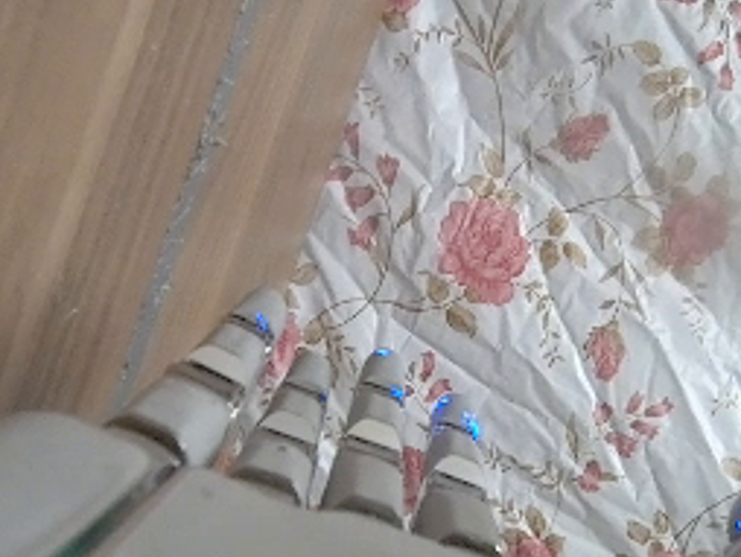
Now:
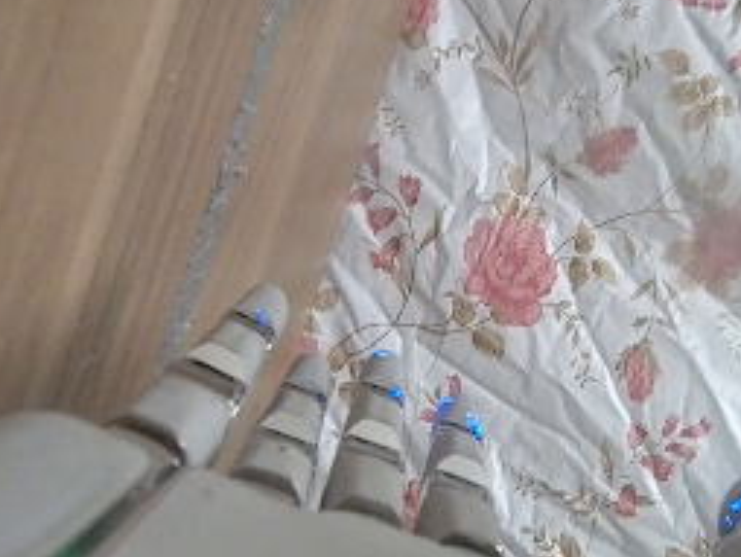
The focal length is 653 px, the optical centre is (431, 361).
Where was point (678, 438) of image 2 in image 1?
[641, 417]
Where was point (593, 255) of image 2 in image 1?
[564, 238]
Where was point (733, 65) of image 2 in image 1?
[702, 58]
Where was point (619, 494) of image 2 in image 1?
[584, 469]
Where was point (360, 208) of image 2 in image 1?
[338, 186]
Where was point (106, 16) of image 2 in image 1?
out of view
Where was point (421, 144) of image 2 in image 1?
[399, 125]
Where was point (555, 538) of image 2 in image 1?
[522, 510]
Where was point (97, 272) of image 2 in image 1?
[81, 229]
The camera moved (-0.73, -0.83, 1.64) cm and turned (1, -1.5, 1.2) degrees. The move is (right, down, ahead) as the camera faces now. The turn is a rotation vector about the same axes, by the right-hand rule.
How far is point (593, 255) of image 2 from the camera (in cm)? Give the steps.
In image 1: (564, 238)
Lens distortion: small, but non-square pixels can throw off triangulation
Depth by eye ≈ 52.1 cm
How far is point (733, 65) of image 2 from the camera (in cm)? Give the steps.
In image 1: (702, 58)
Lens distortion: small, but non-square pixels can throw off triangulation
Depth by eye ≈ 50.0 cm
